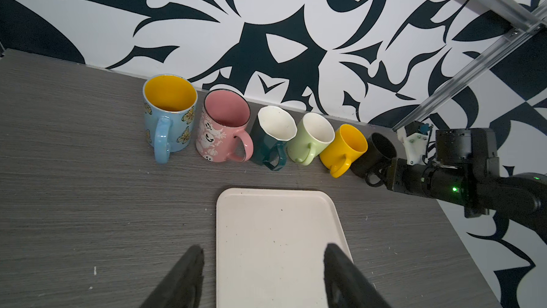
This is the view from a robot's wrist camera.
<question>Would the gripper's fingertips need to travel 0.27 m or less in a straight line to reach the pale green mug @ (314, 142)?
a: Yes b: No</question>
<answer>b: No</answer>
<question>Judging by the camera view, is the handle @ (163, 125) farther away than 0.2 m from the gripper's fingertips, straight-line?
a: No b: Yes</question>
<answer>b: Yes</answer>
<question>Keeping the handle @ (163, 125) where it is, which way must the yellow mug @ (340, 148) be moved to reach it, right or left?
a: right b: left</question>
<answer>b: left</answer>
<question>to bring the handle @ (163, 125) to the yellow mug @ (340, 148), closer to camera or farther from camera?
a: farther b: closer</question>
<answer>a: farther</answer>
